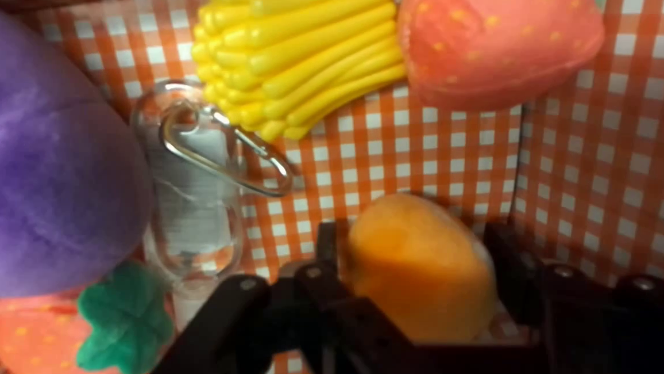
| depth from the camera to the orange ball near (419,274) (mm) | 135 |
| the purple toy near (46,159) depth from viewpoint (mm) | 117 |
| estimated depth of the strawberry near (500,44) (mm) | 110 |
